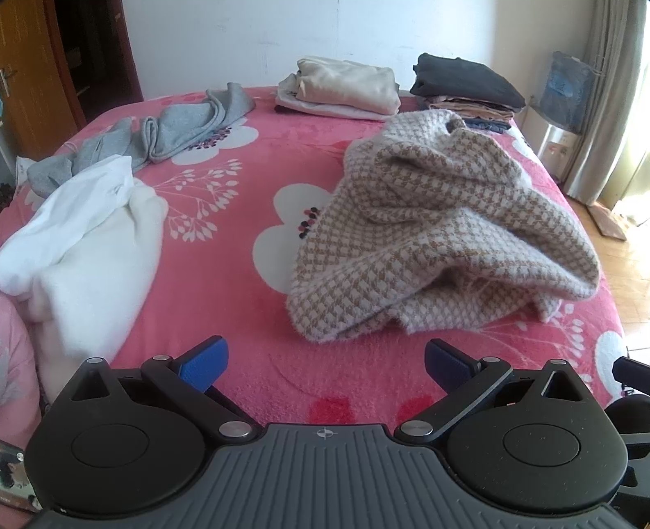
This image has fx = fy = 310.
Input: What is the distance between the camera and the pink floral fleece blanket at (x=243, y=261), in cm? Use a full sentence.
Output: The pink floral fleece blanket at (x=243, y=261) appears at a camera distance of 39.0 cm.
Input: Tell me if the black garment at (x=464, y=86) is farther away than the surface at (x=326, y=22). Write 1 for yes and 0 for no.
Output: 0
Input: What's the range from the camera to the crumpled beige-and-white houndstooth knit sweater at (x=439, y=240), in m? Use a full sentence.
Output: Seen from the camera, the crumpled beige-and-white houndstooth knit sweater at (x=439, y=240) lies at a depth of 0.254 m.
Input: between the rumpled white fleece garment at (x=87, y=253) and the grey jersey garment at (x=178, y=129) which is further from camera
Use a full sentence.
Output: Of the rumpled white fleece garment at (x=87, y=253) and the grey jersey garment at (x=178, y=129), the more distant from the viewpoint is the grey jersey garment.
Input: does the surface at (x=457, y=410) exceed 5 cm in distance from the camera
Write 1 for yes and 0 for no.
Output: 1
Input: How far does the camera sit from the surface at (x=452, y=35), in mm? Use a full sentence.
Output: Relative to the camera, the surface at (x=452, y=35) sits at a depth of 1128 mm.
